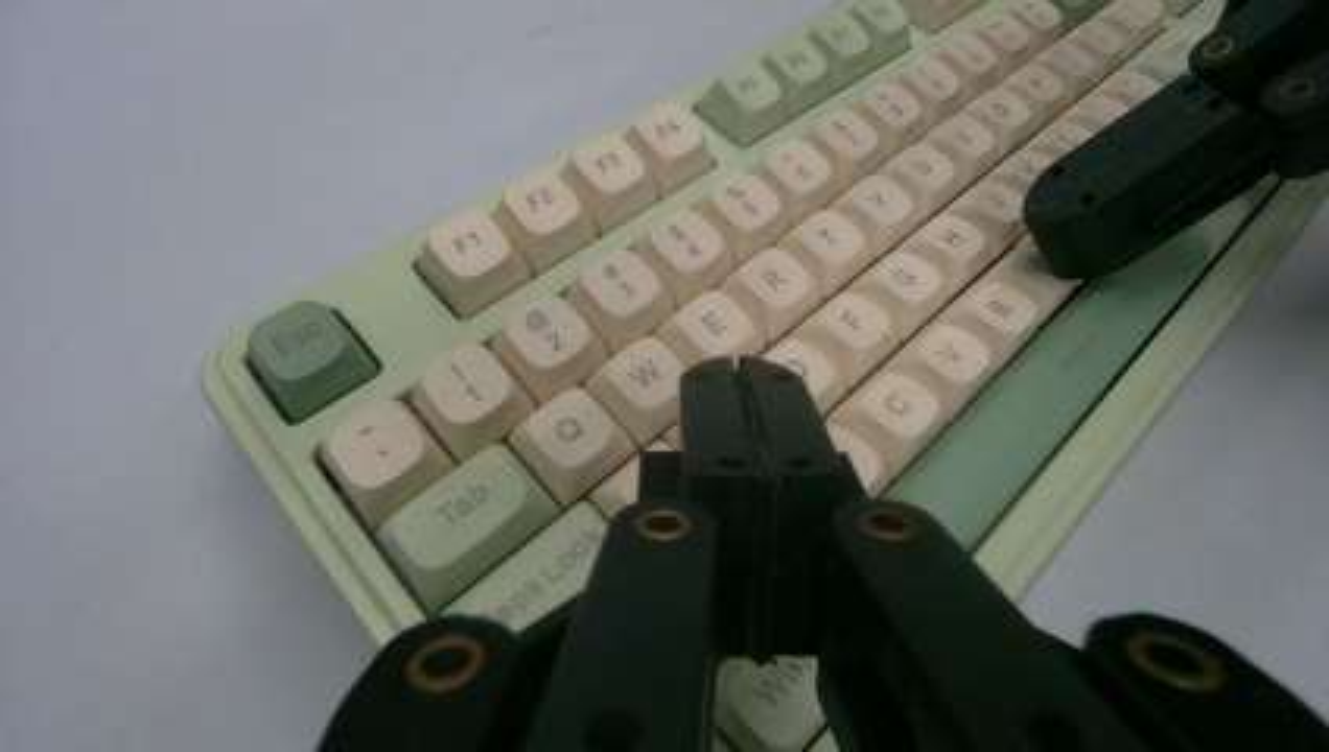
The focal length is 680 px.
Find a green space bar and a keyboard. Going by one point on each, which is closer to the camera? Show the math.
Green space bar: pixel (966, 477), depth ≈ 13.0 cm
Keyboard: pixel (778, 224), depth ≈ 15.9 cm
Compare the depths: 13.0 < 15.9
Closer: green space bar
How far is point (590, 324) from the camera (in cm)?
14.3
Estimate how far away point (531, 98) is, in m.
0.231
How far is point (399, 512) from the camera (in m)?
0.117
